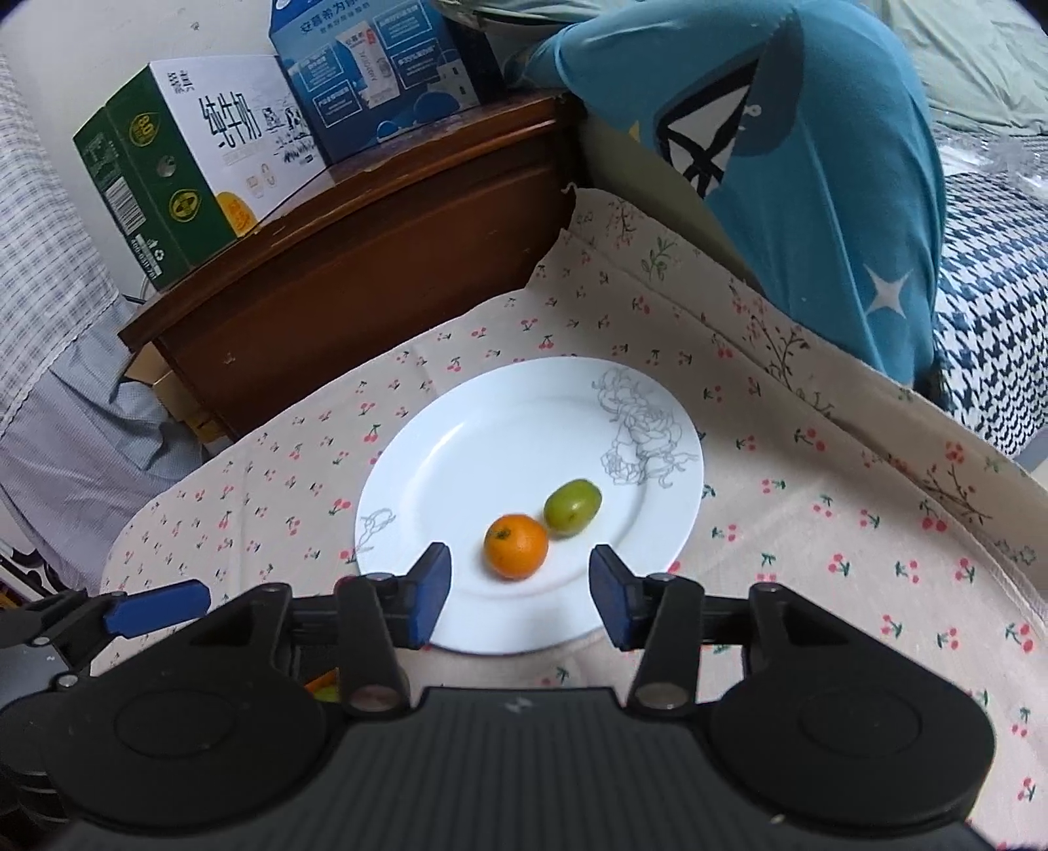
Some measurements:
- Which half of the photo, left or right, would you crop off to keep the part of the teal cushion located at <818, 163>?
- left
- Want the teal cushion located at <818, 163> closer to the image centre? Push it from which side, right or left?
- right
